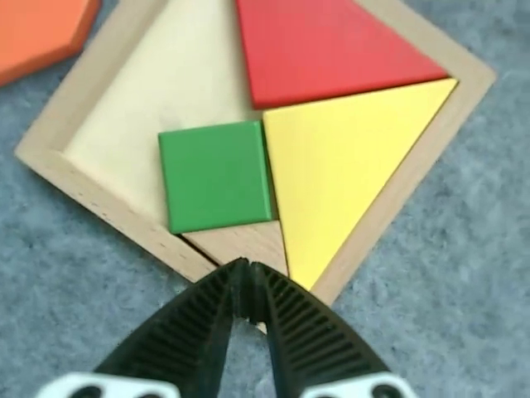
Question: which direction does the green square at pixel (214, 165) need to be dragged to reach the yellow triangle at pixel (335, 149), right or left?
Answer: right

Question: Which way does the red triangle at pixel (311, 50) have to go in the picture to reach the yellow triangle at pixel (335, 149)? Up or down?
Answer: down

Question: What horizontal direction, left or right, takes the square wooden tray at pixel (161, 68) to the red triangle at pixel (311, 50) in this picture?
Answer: right

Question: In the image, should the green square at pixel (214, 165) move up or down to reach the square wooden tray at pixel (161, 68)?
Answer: up

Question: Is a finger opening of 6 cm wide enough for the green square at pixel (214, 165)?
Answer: Yes

